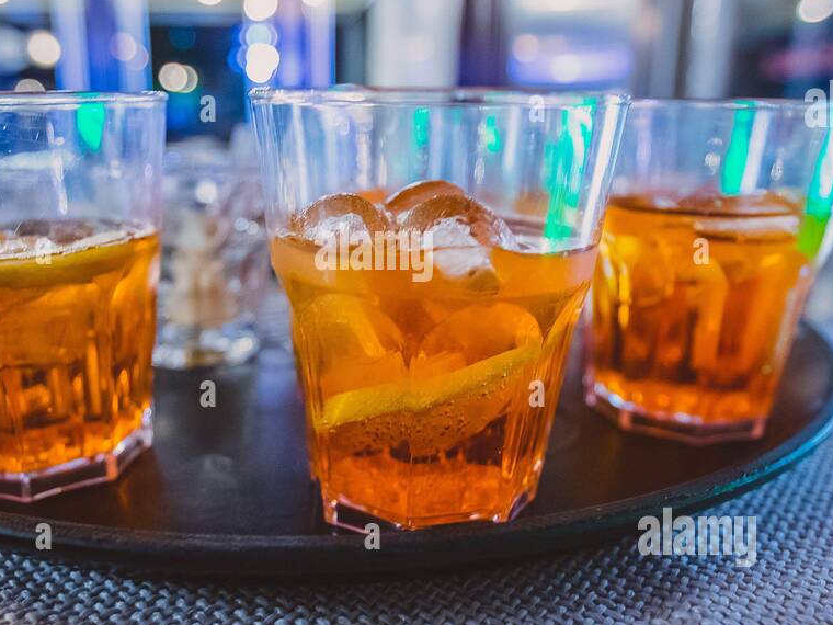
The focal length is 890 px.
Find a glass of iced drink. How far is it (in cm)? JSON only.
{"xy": [431, 283], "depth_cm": 20.9}
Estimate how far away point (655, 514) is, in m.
0.199
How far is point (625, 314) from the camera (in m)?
0.283
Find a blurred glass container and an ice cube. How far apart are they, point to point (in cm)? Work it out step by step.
Blurred glass container: at (212, 257), depth ≈ 36.2 cm
Ice cube: at (458, 216), depth ≈ 21.2 cm
Gap across the image ≈ 8.6 cm
Depth gap = 36.2 − 21.2 = 15.0 cm
Straight-line distance = √(gap across the image² + depth gap²) = √(8.6² + 15.0²) = 17.3 cm
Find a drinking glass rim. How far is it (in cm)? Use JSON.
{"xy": [432, 97], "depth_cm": 21.1}
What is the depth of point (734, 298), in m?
0.269
